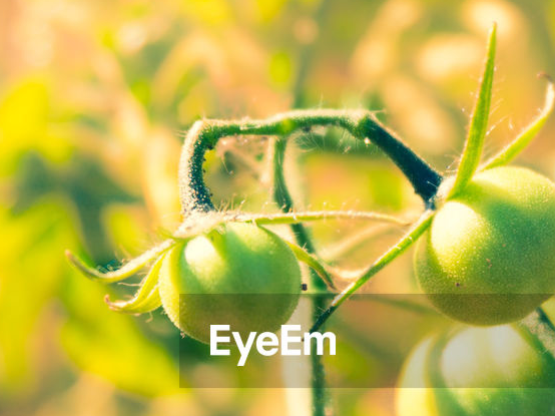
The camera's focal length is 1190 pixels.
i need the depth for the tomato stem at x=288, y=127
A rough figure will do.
7 in
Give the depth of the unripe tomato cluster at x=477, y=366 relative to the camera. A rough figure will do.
8 in
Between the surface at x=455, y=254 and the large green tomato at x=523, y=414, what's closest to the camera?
the surface at x=455, y=254
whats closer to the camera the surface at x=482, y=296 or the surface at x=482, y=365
the surface at x=482, y=296
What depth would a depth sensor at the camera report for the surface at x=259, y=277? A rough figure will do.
6 in
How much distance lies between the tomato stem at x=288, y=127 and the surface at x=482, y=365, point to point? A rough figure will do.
2 in
